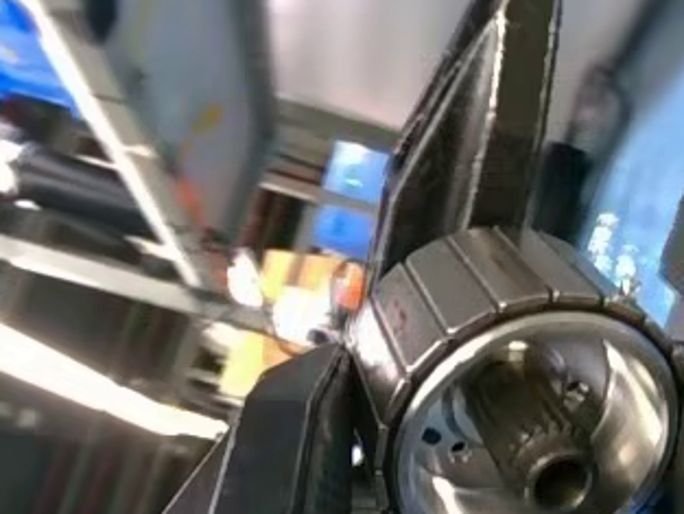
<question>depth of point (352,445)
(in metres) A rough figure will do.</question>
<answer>0.10 m</answer>
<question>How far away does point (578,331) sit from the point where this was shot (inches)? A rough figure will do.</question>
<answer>3 in</answer>
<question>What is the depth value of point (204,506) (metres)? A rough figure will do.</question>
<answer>0.07 m</answer>
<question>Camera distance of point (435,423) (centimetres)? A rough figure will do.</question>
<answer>9 cm</answer>
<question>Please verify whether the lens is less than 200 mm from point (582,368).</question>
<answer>Yes</answer>
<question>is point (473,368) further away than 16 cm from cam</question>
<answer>No</answer>
